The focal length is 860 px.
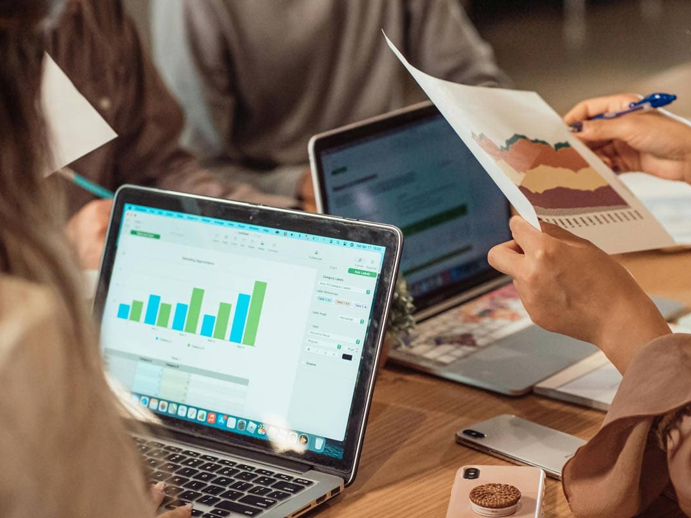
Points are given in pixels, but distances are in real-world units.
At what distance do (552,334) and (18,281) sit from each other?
0.79 meters

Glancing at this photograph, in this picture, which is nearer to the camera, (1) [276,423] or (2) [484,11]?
(1) [276,423]

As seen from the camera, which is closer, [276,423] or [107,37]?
[276,423]

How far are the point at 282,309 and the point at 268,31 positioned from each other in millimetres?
1241

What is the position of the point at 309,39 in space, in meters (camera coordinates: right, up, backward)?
(-0.08, 0.51, -1.99)

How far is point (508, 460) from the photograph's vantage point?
86cm

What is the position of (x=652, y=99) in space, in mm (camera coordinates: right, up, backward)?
(394, 205, -1104)

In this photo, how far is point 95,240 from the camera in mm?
1212

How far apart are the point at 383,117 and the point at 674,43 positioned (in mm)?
5577

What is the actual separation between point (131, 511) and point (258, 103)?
1.55 m

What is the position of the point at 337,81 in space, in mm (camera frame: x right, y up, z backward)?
(-20, 421, -2045)

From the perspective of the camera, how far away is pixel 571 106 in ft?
14.9

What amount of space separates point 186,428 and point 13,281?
422 millimetres

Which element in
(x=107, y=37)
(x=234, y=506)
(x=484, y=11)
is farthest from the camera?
(x=484, y=11)

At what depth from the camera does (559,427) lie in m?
0.92

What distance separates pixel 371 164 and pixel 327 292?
1.18 feet

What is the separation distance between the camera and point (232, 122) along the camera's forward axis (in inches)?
78.7

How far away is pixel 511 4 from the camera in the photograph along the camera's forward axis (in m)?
7.72

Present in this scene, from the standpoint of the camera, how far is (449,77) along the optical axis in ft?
6.66

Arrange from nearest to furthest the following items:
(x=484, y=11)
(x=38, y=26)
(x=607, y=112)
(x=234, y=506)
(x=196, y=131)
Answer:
(x=38, y=26), (x=234, y=506), (x=607, y=112), (x=196, y=131), (x=484, y=11)

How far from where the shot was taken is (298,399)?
83cm

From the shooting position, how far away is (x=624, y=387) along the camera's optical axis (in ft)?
2.40

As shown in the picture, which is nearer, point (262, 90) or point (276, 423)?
point (276, 423)
